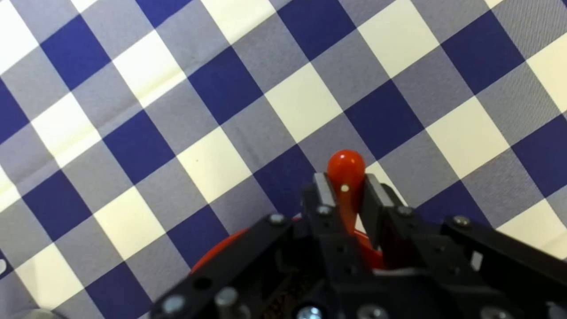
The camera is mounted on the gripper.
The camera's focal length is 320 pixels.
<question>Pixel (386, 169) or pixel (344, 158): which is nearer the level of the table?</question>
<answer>Pixel (386, 169)</answer>
